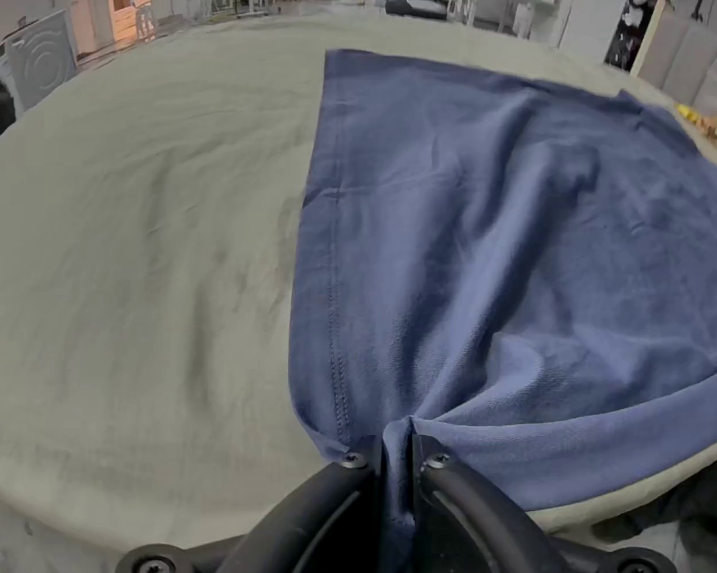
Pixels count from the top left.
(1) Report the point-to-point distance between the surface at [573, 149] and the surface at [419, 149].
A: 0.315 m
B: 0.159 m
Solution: B: 0.159 m
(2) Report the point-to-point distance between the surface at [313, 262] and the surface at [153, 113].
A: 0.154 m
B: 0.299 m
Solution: B: 0.299 m
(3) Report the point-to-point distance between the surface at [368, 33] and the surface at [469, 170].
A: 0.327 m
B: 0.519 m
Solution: B: 0.519 m
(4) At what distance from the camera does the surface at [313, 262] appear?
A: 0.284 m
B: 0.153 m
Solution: B: 0.153 m
